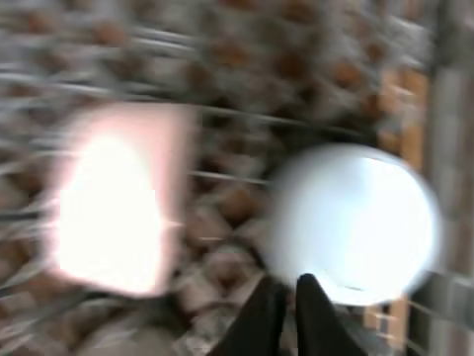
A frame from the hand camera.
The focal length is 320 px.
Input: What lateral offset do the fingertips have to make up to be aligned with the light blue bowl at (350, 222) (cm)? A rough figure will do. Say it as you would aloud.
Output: Four centimetres right.
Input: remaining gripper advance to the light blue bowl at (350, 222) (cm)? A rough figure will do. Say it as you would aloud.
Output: Nine centimetres.
